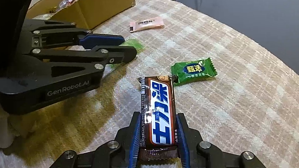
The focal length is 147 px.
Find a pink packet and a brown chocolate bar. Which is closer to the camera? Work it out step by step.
Pink packet: at (147, 24), depth ≈ 19.7 cm
Brown chocolate bar: at (159, 113), depth ≈ 11.1 cm
Depths: 11.1 < 19.7
Answer: brown chocolate bar
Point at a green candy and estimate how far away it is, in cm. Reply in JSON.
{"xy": [193, 71], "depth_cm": 14.7}
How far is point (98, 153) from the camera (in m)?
0.07
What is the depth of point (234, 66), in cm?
15.4
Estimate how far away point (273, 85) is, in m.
0.14
